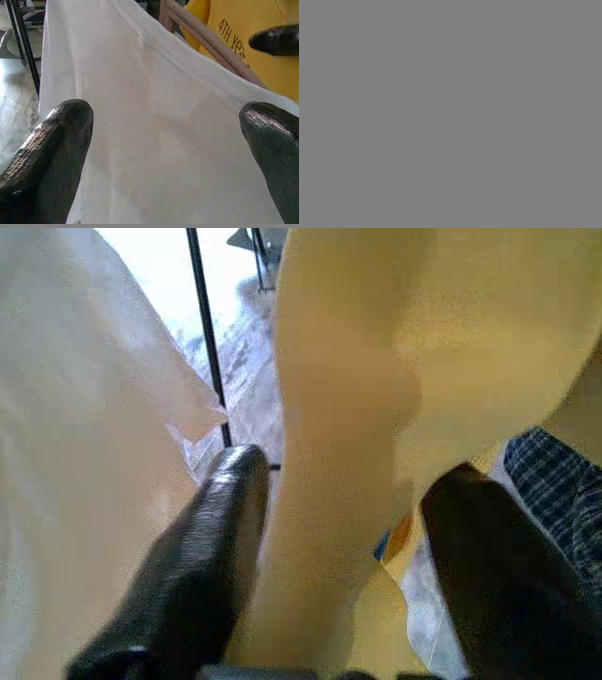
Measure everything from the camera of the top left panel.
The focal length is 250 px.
What's the distance to the spot at pixel <28, 94> from the camera position, in inches? Reply in plain English. Around 45.3 inches.
4 inches: is the spot at pixel <74, 148> farther than that from the camera? no
Distance, the spot at pixel <177, 99> to the spot at pixel <169, 142>, in inches? Reply in plain English. Approximately 1.6 inches.
Estimate how far the spot at pixel <74, 148> lies from the spot at pixel <283, 137> in the physical scene. In inches, please. Reply in plain English. They're about 2.6 inches apart.
How far is the spot at pixel <28, 94> located from the spot at pixel <231, 2>, in inches? Reply in plain English. About 41.9 inches.
Which has more distance from the camera: the spot at pixel <283, 137> or the spot at pixel <231, 2>? Reply in plain English. The spot at pixel <231, 2> is the farther one.
